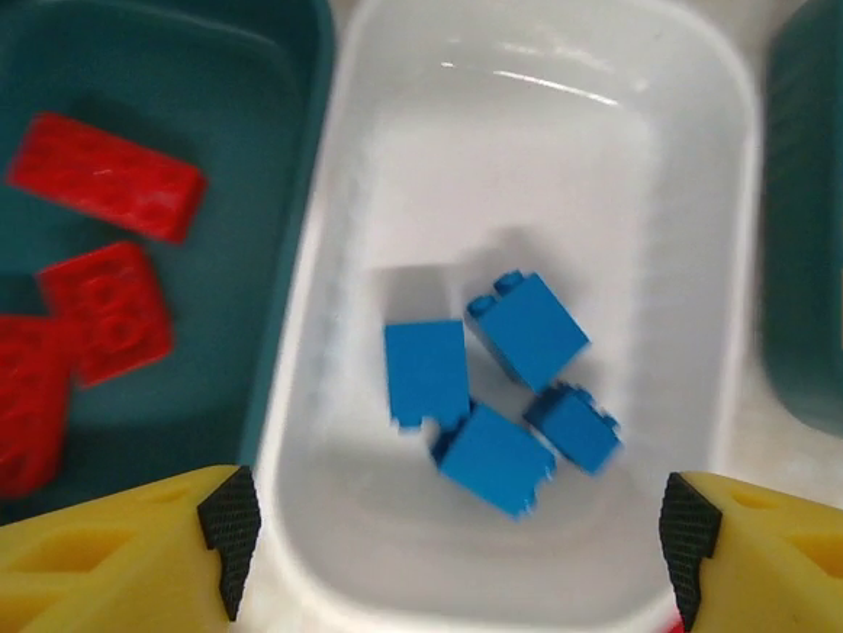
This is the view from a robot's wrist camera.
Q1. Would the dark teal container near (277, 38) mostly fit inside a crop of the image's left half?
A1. yes

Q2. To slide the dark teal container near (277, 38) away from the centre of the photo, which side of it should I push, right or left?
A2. right

